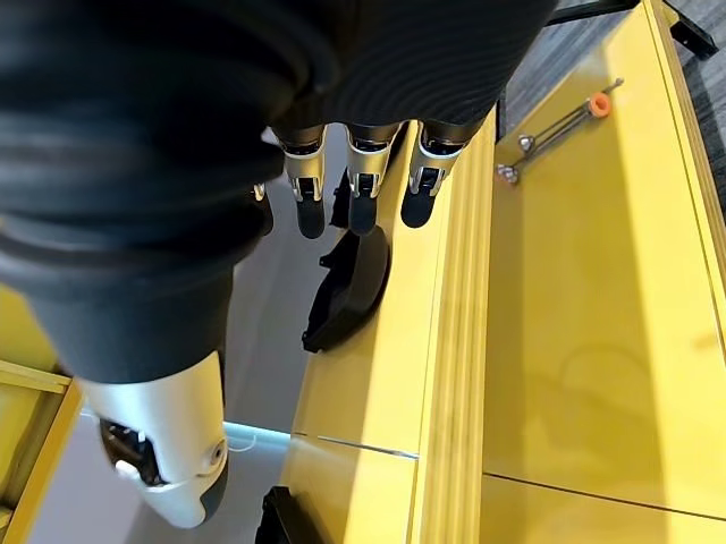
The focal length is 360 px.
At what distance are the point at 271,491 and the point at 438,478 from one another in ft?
1.049

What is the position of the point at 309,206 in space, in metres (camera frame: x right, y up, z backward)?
(-0.017, 0.038, -0.164)

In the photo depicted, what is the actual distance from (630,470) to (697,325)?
15.7 cm

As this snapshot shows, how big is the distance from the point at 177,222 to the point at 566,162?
62.5 cm

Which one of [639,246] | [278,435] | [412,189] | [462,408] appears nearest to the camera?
[412,189]

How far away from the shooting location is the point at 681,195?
37.2 cm

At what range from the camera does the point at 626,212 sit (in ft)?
1.404

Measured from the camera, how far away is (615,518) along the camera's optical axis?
14.19 inches

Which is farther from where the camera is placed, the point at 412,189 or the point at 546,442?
the point at 546,442

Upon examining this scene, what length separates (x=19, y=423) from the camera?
1.382ft

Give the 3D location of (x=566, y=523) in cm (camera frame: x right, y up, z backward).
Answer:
(25.0, -26.5, -40.6)

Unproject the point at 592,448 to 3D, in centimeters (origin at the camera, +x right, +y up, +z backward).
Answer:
(27.5, -17.7, -40.1)

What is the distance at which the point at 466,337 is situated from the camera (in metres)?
0.214

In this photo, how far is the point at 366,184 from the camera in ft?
0.513

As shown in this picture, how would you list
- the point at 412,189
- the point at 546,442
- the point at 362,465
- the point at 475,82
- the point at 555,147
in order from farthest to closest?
the point at 555,147 → the point at 546,442 → the point at 362,465 → the point at 412,189 → the point at 475,82

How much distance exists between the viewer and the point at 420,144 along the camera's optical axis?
0.410 feet

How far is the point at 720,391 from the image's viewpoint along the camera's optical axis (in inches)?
12.08

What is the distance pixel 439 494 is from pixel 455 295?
10.9cm

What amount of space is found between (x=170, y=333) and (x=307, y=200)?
111 millimetres

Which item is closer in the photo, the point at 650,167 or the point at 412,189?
the point at 412,189

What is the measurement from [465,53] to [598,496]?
0.483 metres

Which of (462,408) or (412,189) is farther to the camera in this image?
(462,408)

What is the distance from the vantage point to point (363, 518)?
0.765ft
